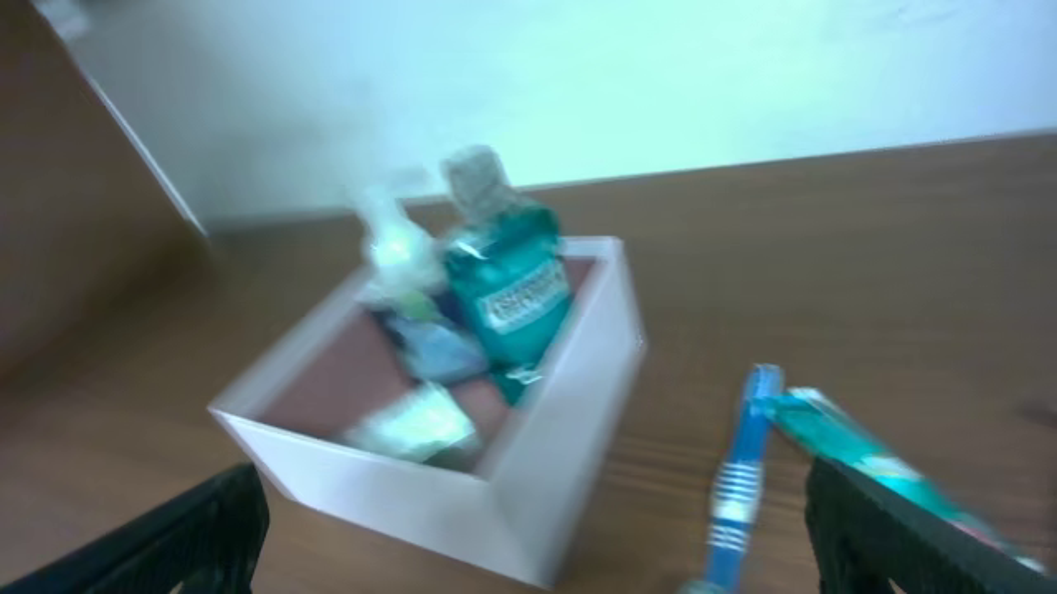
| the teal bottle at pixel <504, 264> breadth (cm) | 7 |
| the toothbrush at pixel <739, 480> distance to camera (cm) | 28 |
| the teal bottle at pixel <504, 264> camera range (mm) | 316 |
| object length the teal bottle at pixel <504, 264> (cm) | 16 |
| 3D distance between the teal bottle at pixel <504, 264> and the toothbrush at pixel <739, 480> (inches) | 7 |
